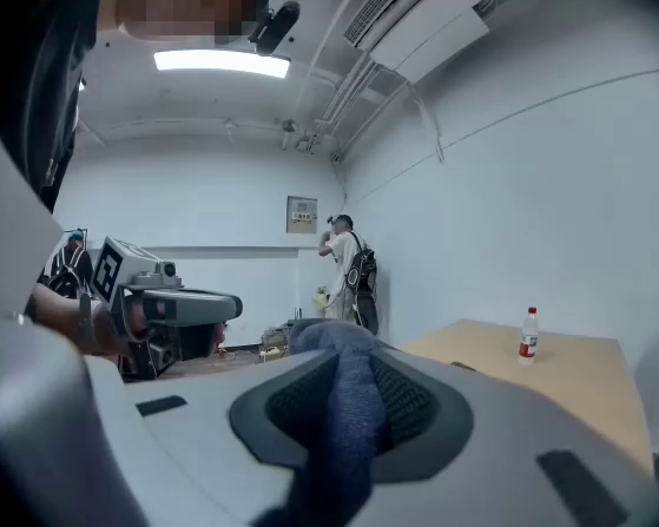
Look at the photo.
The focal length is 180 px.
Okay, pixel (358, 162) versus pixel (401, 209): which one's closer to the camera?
Comparing pixel (358, 162) and pixel (401, 209), the smaller distance from the camera belongs to pixel (401, 209).
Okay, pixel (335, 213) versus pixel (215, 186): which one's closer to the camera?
Comparing pixel (335, 213) and pixel (215, 186), the smaller distance from the camera belongs to pixel (215, 186).
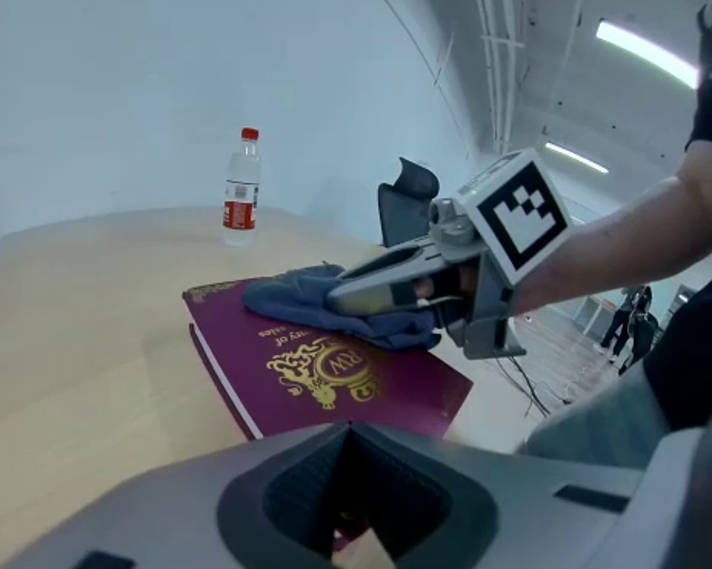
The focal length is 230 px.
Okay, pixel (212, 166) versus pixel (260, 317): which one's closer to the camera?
Comparing pixel (212, 166) and pixel (260, 317), the smaller distance from the camera belongs to pixel (260, 317).
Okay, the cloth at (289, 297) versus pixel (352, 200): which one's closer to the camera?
Comparing the cloth at (289, 297) and pixel (352, 200), the smaller distance from the camera belongs to the cloth at (289, 297).
